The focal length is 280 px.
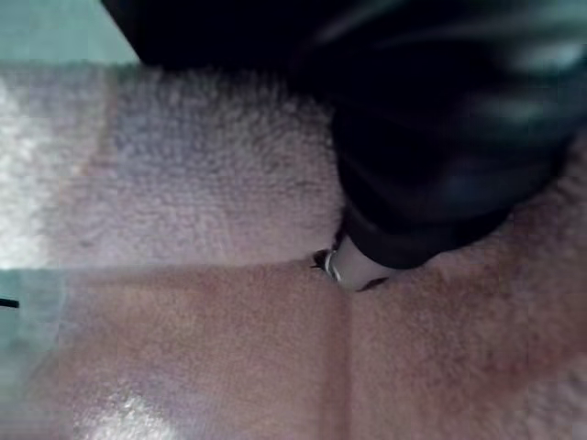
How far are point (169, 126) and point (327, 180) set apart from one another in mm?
47

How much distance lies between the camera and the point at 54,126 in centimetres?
7.5

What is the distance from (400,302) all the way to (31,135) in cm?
11.7

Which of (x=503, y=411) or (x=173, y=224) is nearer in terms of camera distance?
(x=503, y=411)

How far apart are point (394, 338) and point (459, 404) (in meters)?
0.023

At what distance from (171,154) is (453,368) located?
0.333 feet

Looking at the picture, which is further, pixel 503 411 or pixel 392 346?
pixel 392 346

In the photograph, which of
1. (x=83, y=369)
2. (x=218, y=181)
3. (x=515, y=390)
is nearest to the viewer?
(x=515, y=390)

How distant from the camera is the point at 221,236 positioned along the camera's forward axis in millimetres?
90

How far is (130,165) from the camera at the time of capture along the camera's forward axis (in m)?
0.079

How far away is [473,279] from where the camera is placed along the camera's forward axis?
0.077 meters

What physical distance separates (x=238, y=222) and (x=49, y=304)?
0.105 metres

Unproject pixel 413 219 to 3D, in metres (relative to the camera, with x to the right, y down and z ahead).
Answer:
(0.026, -0.002, 0.063)

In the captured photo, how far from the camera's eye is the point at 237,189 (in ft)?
0.274

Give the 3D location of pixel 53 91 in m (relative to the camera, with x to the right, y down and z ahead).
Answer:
(-0.066, -0.037, 0.074)

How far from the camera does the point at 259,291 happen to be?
0.112m

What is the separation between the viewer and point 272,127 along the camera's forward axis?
0.258 ft

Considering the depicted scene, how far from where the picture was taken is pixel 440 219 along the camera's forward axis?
61 millimetres

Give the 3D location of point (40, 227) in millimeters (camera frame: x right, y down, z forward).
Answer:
(-80, 0, 85)

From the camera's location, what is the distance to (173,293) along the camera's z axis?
115 mm

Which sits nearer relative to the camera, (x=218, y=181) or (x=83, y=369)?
(x=218, y=181)

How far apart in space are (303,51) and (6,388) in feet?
0.566

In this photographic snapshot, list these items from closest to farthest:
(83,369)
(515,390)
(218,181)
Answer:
(515,390) < (218,181) < (83,369)
